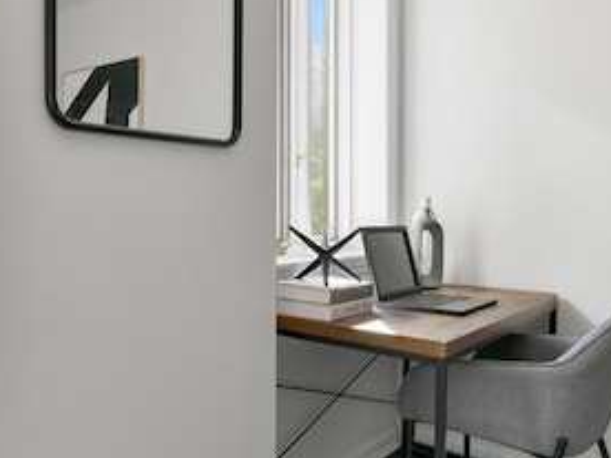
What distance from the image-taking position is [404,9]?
9.72 feet

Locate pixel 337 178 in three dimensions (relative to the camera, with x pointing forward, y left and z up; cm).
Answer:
(294, -12, 22)

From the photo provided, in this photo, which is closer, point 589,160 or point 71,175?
point 71,175

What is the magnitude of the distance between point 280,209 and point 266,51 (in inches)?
34.5

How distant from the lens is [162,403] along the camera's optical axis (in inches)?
54.4

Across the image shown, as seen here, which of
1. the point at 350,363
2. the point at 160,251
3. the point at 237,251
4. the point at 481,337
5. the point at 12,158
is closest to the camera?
the point at 12,158

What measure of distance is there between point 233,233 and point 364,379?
4.25ft

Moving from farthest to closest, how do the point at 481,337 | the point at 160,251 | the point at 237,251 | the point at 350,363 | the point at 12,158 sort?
the point at 350,363 > the point at 481,337 > the point at 237,251 > the point at 160,251 > the point at 12,158

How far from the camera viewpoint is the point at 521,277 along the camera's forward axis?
2.79 m

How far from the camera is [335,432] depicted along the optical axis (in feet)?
8.20

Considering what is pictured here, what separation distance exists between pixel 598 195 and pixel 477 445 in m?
1.05

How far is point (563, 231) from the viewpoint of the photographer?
2708 millimetres

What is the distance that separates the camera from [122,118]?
125 cm

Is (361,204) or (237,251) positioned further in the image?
(361,204)

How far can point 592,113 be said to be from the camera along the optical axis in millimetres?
2640

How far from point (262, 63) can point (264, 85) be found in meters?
0.06

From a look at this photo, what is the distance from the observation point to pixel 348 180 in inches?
116

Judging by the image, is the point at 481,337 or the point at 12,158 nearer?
the point at 12,158

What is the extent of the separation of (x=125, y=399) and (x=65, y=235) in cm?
37

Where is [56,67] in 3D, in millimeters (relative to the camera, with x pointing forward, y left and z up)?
(1108, 447, 293)

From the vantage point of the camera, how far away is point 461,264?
2904mm

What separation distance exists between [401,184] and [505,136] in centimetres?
44

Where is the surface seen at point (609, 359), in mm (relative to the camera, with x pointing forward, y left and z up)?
(1784, -688, -305)
